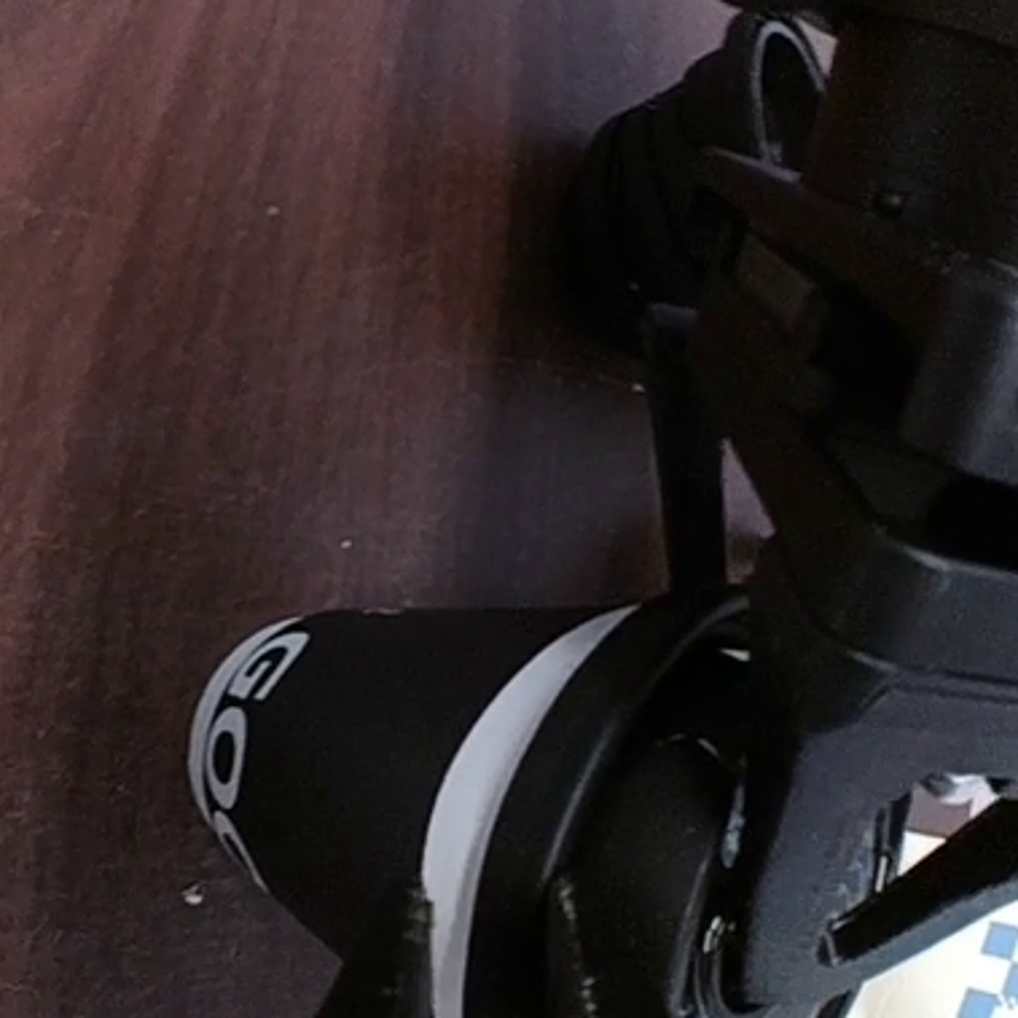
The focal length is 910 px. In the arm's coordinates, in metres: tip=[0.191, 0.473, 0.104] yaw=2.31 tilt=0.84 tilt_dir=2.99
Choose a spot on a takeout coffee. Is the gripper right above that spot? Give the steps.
Takeout coffee: at (380, 799)
Going straight down, the gripper lands at: (474, 911)
Error right in the picture ~ 0.005 m, ignoring height (the point only appears left of the landing spot because of the viewpoint)
Error up in the picture ~ 0.005 m
Picture right, in the arm's axes = (cos(yaw), sin(yaw)) = (cos(2.31), sin(2.31)) = (-0.674, 0.739)
Picture up, in the arm's axes = (-sin(yaw), cos(yaw)) = (-0.739, -0.674)
Move = error right * picture right + error up * picture up = 0.005 * (-0.674, 0.739) + 0.005 * (-0.739, -0.674) = (-0.007, 0.000) m
New position = tip + move = (0.191, 0.473) + (-0.007, 0.000) = (0.184, 0.473) m
Length of the move = sqrt((-0.007)**2 + 0.000**2) = 0.007 m
Lined up (within 0.02 m)? 0.007 < 0.02, so yes
